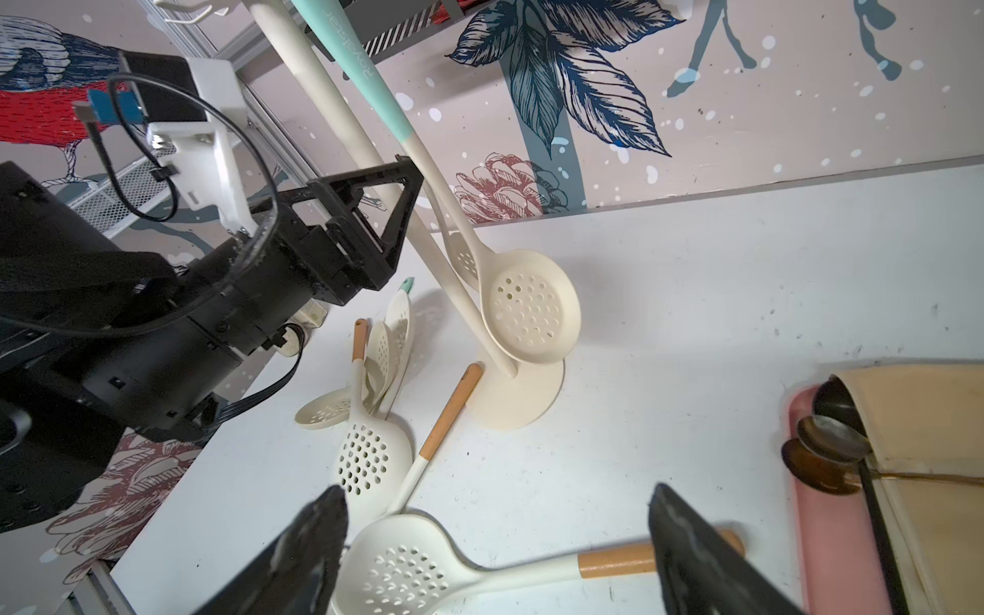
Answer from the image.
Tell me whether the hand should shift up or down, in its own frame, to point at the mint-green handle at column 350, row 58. up
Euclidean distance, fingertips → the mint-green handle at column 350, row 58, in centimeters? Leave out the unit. 23.8
